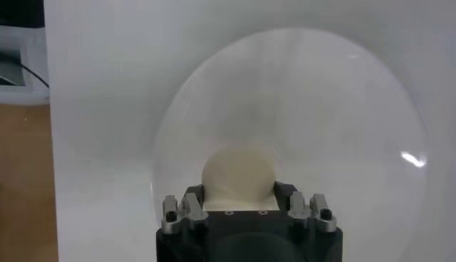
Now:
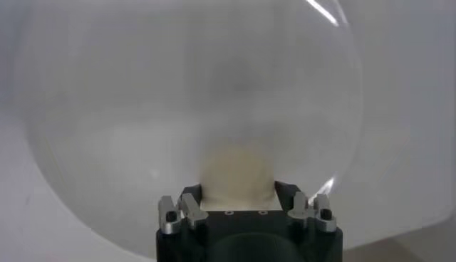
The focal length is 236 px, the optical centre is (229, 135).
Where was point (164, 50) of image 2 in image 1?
[264, 135]
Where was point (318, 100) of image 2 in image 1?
[385, 185]
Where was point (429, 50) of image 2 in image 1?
out of view
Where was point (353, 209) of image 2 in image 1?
out of view
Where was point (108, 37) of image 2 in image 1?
[224, 122]
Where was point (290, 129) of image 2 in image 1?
[357, 207]
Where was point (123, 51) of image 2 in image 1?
[233, 134]
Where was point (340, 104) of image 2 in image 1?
[406, 191]
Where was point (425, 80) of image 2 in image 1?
out of view
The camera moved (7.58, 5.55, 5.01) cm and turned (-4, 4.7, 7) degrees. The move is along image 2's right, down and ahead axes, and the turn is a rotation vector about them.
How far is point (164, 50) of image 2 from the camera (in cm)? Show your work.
Same point in image 1: (264, 135)
Lens distortion: small
With the camera's turn undone = (264, 135) rotated by (4, -4.7, -7) degrees = (243, 116)
Shift in x = 243 - 164 = 79 px
Pixels from centre = 243 - 229 = 14 px
Depth = (focal length × move right - pixels from centre × move ahead) / shift = (236 × 7.58 - 14 × 5.01) / 79 = (1788.88 - 70.14) / 79 = 1718.74 / 79 = 21.8 cm
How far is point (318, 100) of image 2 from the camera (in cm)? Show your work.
Same point in image 1: (385, 185)
Lens distortion: small
With the camera's turn undone = (385, 185) rotated by (4, -4.7, -7) degrees = (361, 149)
Shift in y = 149 - 100 = 49 px
Pixels from centre = 149 - 135 = 14 px
Depth = (focal length × move down - pixels from centre × move ahead) / shift = (236 × 5.55 - 14 × 5.01) / 49 = (1309.8 - 70.14) / 49 = 1239.66 / 49 = 25.3 cm
